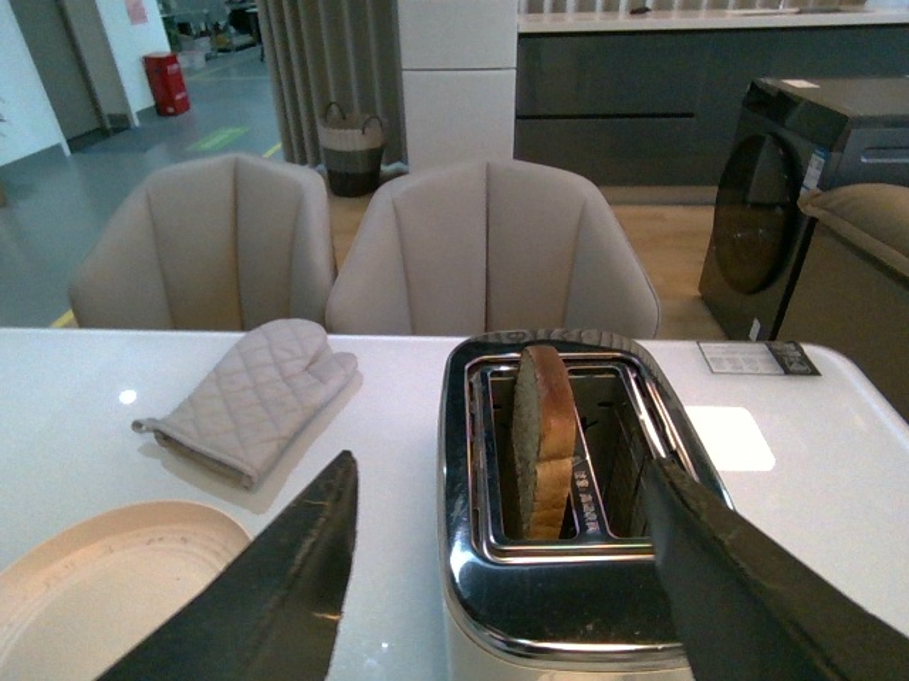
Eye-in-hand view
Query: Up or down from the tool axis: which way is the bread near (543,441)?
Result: In the gripper frame, the vertical direction toward the bread near (543,441) is down.
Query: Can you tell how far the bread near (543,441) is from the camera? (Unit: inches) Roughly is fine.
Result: Seen from the camera, the bread near (543,441) lies at a depth of 12 in.
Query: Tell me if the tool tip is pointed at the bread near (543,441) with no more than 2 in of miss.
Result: no
